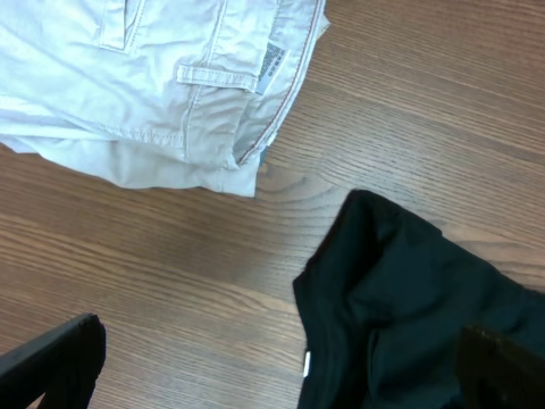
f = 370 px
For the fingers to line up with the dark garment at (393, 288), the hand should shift 10.9 cm right.
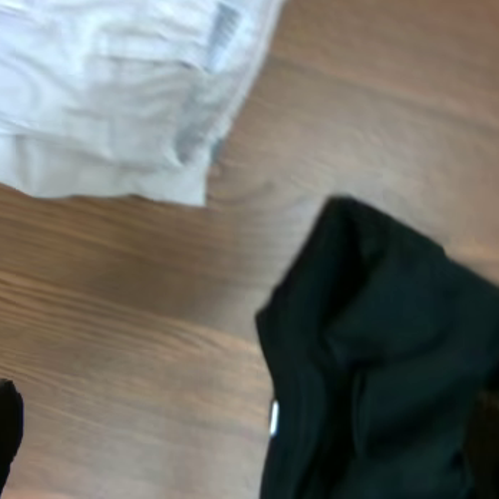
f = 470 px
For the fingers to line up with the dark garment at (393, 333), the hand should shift 11.4 cm right.
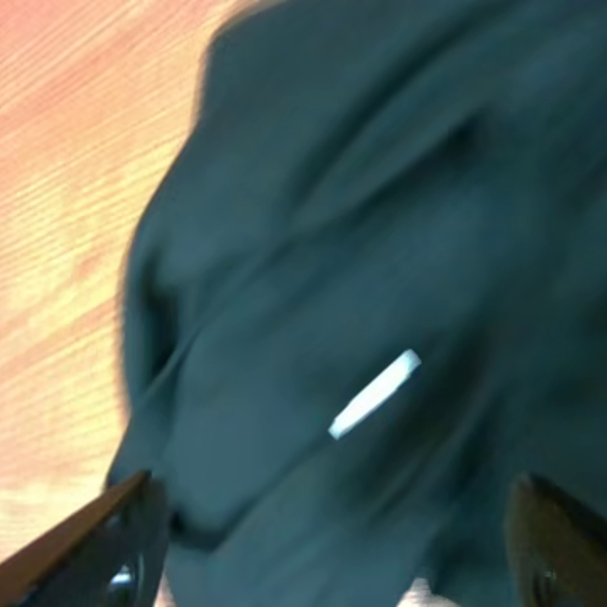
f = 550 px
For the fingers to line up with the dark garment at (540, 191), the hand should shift 7.4 cm right.
